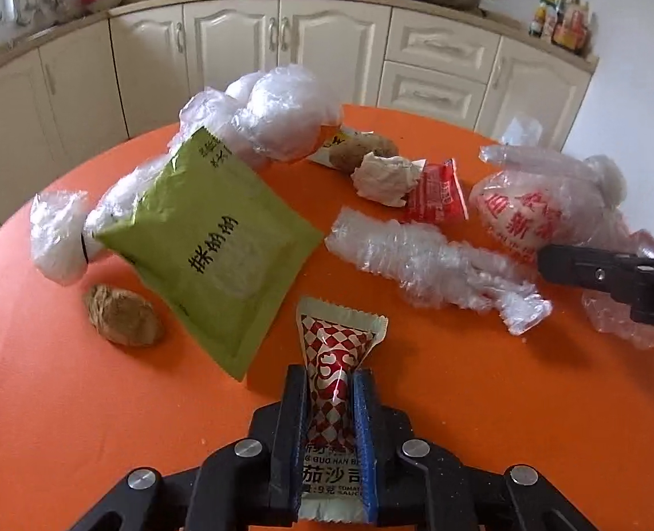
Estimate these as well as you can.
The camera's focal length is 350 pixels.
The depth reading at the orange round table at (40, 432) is 13.2 centimeters.
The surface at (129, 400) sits 15.5 centimeters from the camera.
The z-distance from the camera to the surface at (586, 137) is 110.0 centimeters.
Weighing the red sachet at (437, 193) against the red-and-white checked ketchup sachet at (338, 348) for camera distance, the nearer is the red-and-white checked ketchup sachet.
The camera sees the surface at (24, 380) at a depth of 15.1 centimeters.
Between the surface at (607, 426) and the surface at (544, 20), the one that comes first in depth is the surface at (607, 426).
